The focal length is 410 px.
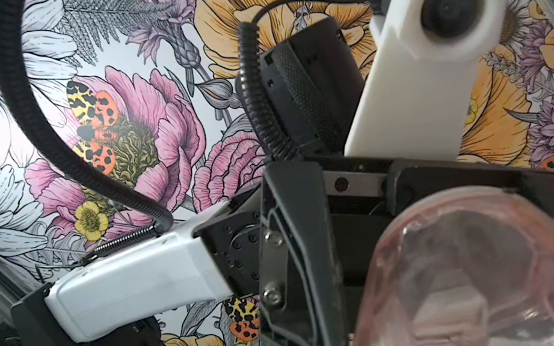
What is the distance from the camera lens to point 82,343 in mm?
381

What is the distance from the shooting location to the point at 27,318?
1.215 feet

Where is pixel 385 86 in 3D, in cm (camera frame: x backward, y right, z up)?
(-15.3, 4.3, 3.1)

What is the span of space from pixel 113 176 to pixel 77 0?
26.8 centimetres

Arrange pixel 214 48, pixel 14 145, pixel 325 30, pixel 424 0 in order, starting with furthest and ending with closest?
1. pixel 14 145
2. pixel 214 48
3. pixel 325 30
4. pixel 424 0

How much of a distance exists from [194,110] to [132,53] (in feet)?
0.426

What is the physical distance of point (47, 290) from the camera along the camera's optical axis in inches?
15.09

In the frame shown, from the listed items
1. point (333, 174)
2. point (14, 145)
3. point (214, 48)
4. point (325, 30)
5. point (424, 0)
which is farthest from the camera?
point (14, 145)

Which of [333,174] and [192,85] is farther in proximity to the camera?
[192,85]

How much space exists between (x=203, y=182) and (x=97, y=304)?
388 millimetres

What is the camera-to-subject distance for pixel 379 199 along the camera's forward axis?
16.4cm

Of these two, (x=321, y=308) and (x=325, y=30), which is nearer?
(x=321, y=308)

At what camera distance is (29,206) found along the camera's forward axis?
2.543 feet

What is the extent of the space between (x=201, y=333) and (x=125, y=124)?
371 millimetres

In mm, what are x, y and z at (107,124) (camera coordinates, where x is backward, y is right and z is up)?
(-745, -274, 73)

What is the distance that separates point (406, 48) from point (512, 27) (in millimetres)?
651

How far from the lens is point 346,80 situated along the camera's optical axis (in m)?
0.225

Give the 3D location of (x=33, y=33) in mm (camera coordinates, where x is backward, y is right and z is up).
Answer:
(-741, -378, 207)

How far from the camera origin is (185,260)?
30.1cm

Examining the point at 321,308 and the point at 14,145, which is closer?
the point at 321,308

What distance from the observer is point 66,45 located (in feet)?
2.420

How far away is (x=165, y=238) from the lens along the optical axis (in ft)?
1.049

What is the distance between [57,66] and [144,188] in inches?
8.90
